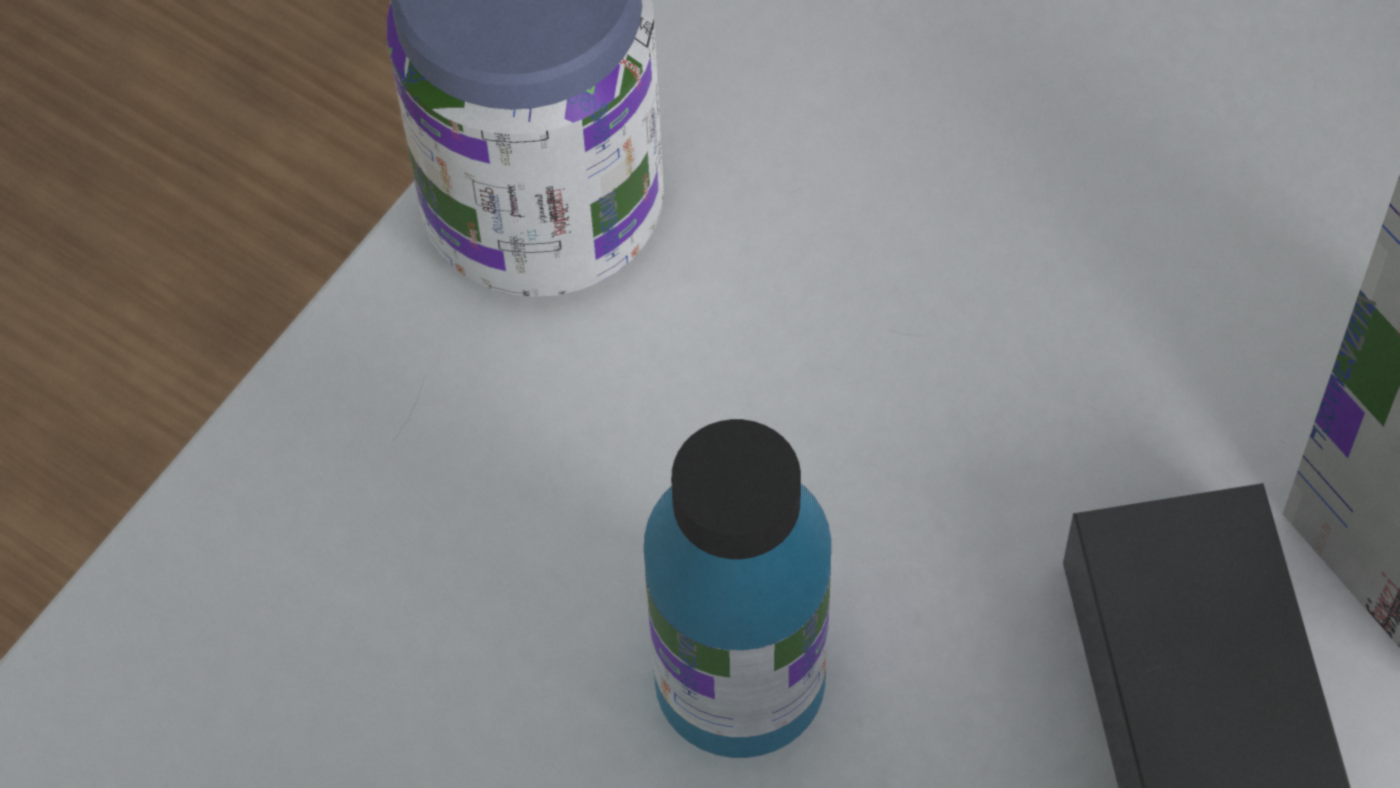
In camera coordinates, the point at <485, 59> has a depth of 76.0 centimetres.
From where the picture was taken, the bottle @ <738, 592> is about 70.5 centimetres away.
The point at <583, 236> is at a depth of 82.3 centimetres.
Along the camera's viewing axis, the point at <673, 670> is 75.2 centimetres out.
The depth of the point at <763, 595> is 70.7 centimetres.
